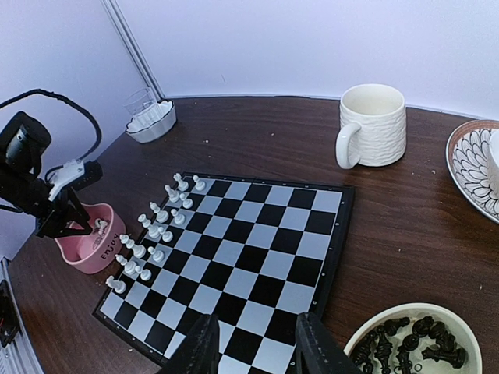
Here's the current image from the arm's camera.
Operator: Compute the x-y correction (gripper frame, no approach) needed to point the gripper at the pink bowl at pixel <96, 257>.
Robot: left: 9.6 inches; down: 6.1 inches
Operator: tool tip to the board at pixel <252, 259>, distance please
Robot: 8.0 inches
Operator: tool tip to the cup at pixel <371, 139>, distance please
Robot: 11.5 inches
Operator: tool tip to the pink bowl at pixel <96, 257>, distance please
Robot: 14.0 inches
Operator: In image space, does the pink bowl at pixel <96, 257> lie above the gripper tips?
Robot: yes
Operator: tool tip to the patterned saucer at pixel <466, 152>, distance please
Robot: 14.7 inches
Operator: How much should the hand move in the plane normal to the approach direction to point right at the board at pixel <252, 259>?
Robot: left: 0.1 inches; down: 4.2 inches
